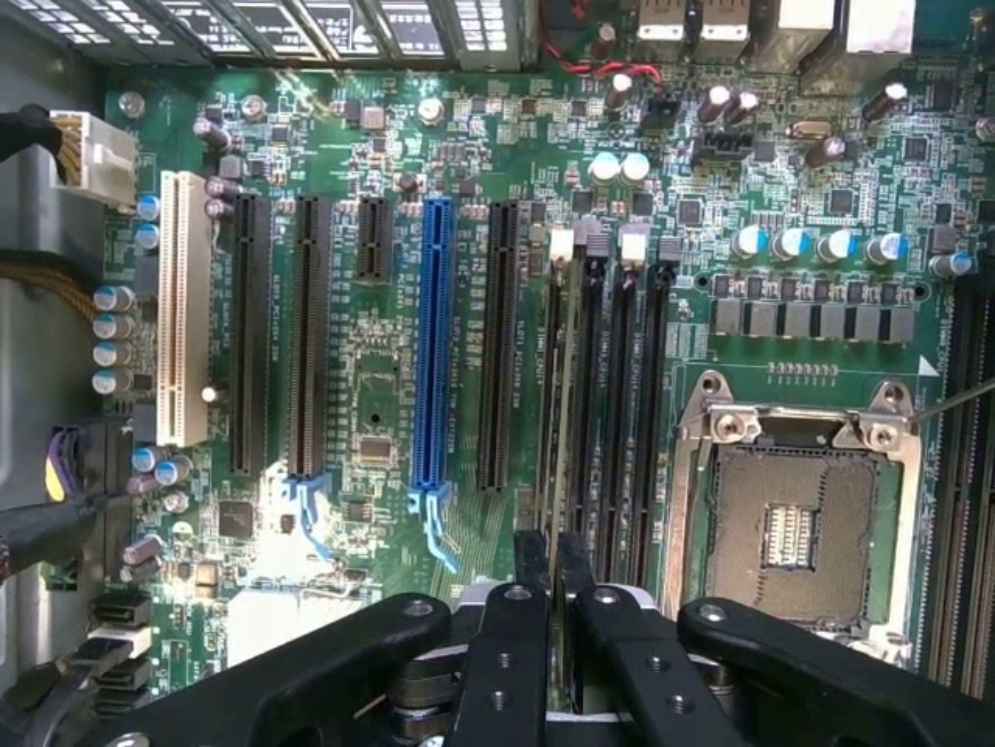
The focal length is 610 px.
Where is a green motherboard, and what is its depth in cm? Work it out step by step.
Position in the image: (802, 333)
Endpoints: (209, 378), (948, 343)
Size in the image = √((948 - 209)² + (378 - 343)²) = 740 px
Actual size ≈ 23.6 cm
Depth = focal length × actual size / size in the image = 610 × 23.6 / 740 = 19.5 cm
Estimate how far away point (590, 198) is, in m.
0.192
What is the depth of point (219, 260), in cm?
19.9
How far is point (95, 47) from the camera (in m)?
0.188
